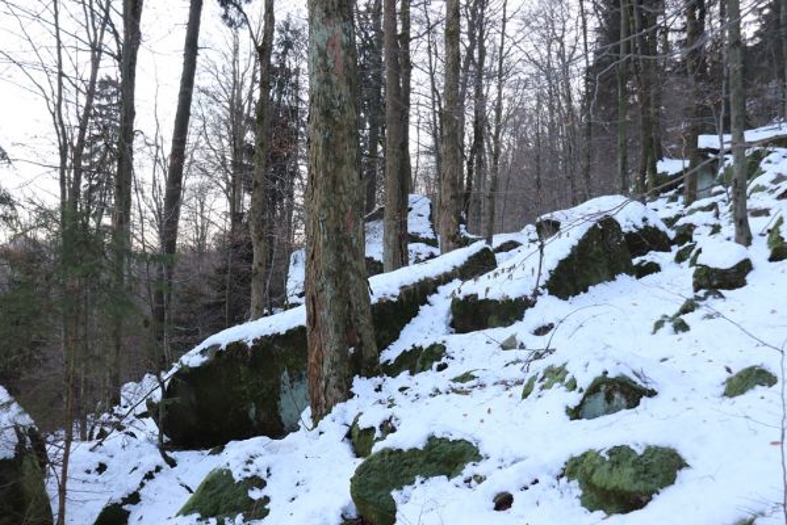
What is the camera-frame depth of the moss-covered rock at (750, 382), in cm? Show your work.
Edge pixels: (722, 392), (777, 377)
True span across the view ≈ 39.7 cm
Span in pixels = √((777 - 722)² + (392 - 377)²) = 57 px
Focal length ≈ 510 px
Distance = focal length · true span / span in pixels = 510 · 39.7 / 57 = 355.2 cm
